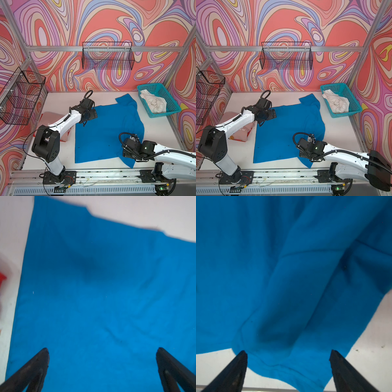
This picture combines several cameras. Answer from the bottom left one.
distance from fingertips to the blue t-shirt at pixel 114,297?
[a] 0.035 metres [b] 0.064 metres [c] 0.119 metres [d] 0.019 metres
[c] 0.119 metres
